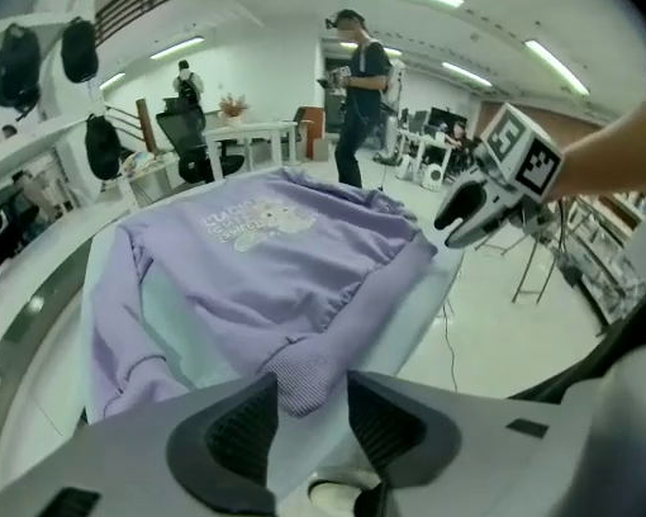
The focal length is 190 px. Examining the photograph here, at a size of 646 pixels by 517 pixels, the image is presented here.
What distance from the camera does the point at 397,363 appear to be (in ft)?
0.518

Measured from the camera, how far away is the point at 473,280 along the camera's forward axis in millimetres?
1291

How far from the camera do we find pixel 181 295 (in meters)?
0.188

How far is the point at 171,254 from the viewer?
0.781 feet

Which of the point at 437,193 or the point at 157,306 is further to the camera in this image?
the point at 437,193

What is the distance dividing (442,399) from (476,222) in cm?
24.4

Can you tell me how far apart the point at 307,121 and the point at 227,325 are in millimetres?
3945

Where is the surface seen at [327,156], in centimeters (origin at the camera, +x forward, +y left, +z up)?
(352.9, -10.3, 197.6)

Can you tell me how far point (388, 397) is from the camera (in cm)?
7.1

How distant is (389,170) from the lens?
3.464 meters

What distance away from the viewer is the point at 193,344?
14.9 centimetres

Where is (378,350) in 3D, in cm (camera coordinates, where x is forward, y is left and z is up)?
(16.7, -5.4, -8.7)

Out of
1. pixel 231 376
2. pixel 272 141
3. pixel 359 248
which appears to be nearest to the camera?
pixel 231 376

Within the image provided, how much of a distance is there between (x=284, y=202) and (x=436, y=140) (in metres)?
3.658

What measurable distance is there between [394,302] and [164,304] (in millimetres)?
272

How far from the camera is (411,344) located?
175 millimetres

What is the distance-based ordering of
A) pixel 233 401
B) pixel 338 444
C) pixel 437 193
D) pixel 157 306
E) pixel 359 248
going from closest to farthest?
pixel 233 401
pixel 338 444
pixel 157 306
pixel 359 248
pixel 437 193

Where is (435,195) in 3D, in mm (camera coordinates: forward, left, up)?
(2704, -1713, 989)

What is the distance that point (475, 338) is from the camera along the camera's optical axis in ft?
2.960

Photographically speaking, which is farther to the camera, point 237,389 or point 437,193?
point 437,193

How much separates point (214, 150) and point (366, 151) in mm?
4539

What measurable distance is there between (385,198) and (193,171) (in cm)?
174.2

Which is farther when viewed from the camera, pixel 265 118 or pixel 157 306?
pixel 265 118
